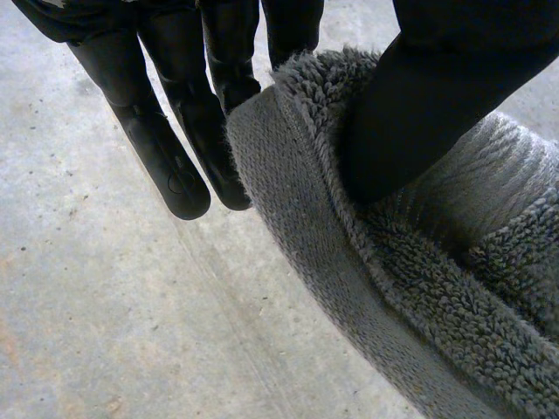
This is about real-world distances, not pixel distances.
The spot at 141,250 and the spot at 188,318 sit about 0.167 metres from each other.
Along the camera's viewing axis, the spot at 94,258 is 0.661 metres out.
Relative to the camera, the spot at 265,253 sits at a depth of 0.751 metres.
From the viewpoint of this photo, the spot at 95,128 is 0.754 metres away.
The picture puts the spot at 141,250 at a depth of 0.689 metres.
